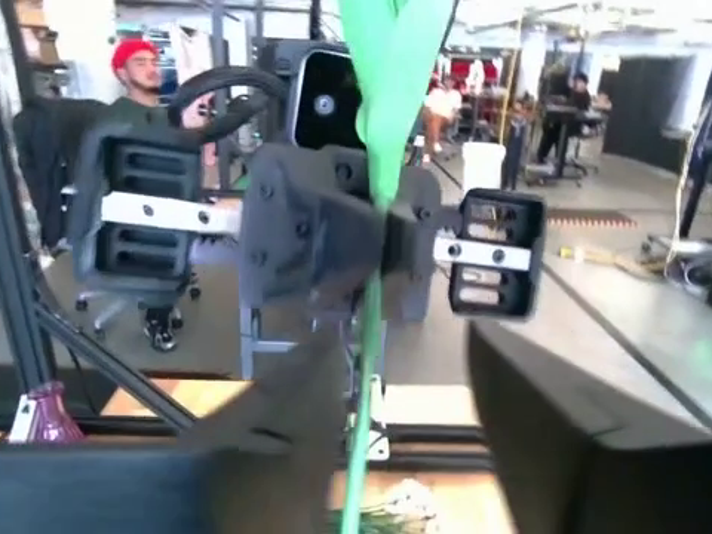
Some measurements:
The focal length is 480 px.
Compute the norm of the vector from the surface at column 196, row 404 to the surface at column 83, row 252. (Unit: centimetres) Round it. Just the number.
65

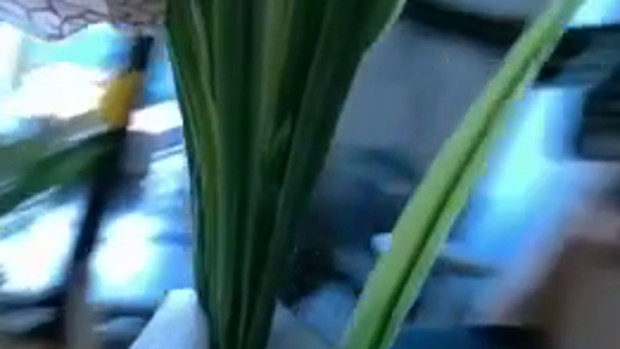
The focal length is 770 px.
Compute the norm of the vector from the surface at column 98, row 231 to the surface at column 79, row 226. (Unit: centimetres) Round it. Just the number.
2

